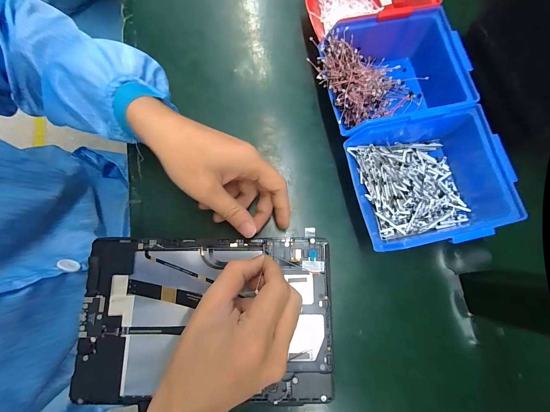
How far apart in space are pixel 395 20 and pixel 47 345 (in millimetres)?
484

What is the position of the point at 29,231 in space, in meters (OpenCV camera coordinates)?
(-0.246, 0.026, 0.254)

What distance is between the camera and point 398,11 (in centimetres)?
26.9

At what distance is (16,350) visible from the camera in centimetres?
21.4

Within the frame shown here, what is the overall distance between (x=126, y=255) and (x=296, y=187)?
0.200 metres

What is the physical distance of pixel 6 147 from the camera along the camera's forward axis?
23.5 centimetres

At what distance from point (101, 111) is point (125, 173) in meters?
0.226

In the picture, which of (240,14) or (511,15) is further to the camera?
(240,14)

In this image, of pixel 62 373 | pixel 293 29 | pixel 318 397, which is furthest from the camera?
pixel 293 29

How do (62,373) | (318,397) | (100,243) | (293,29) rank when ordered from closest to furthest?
(318,397) → (100,243) → (62,373) → (293,29)

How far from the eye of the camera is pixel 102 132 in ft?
0.850

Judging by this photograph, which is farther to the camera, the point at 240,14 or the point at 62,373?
the point at 240,14

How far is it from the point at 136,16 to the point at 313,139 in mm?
301

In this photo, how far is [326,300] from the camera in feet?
0.832

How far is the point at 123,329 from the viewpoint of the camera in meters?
0.245

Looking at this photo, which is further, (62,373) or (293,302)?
(62,373)

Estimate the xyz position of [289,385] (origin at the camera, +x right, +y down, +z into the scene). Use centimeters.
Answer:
(1.4, 16.7, 23.6)

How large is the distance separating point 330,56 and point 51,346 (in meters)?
0.402

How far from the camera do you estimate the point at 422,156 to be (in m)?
0.304

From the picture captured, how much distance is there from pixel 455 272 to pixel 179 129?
1.052ft

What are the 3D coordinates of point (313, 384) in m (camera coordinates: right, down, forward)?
(0.036, 0.166, 0.236)

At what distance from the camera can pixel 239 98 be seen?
0.329 metres

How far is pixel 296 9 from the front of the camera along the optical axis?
0.351 metres
